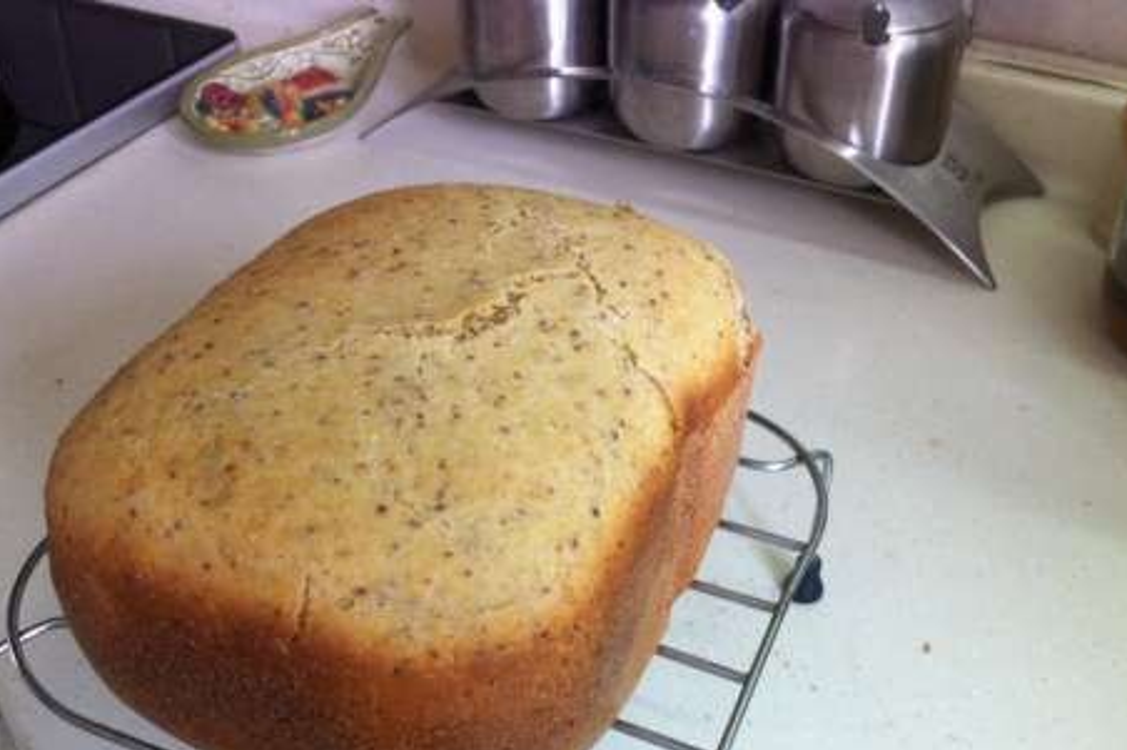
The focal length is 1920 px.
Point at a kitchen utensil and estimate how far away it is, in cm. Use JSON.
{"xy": [292, 85], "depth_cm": 153.7}
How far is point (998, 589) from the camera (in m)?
1.141
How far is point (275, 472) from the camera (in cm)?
98.5
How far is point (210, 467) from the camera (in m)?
0.993
